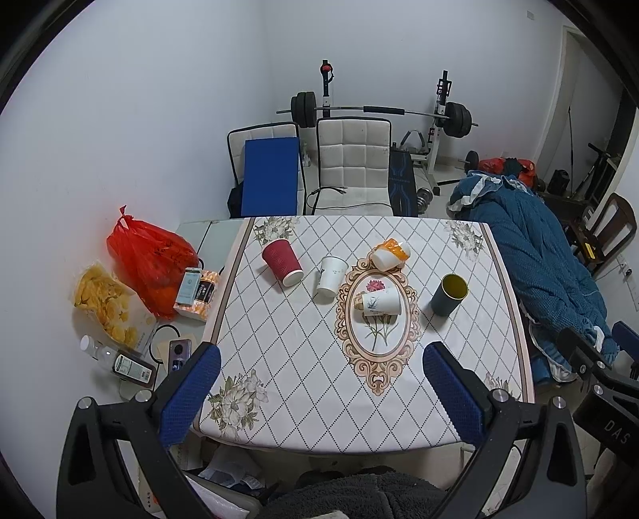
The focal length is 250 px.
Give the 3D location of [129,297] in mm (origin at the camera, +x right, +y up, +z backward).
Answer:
(-500, -70, -494)

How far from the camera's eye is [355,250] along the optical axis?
71.7 cm

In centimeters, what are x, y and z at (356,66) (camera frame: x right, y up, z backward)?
(29.7, 174.4, -153.2)

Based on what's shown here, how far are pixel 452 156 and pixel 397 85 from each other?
100.1 cm

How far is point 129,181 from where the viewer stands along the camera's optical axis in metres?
0.55

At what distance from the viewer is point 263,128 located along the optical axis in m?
1.13

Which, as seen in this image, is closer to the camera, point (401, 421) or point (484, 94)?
point (401, 421)

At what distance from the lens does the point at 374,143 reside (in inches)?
46.19

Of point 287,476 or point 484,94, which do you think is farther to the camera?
point 484,94

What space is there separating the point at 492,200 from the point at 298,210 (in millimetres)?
1379

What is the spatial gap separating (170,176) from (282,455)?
51.88 inches

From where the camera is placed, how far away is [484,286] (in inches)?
24.09

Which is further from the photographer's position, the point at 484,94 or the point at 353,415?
the point at 484,94

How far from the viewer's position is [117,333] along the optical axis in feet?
1.48

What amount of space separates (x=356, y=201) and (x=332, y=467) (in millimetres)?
1366

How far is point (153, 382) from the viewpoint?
19.73 inches

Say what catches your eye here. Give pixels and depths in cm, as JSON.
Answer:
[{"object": "barbell rack", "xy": [383, 110], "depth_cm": 161.7}, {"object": "red ribbed paper cup", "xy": [282, 262], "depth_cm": 62.4}, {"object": "small dark sketch", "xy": [378, 302], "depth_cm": 55.1}, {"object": "plain white paper cup", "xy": [330, 276], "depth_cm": 60.1}, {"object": "white quilted chair", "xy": [354, 160], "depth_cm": 125.9}, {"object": "red plastic bag", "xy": [150, 260], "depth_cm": 55.1}]

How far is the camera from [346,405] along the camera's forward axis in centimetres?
47.2
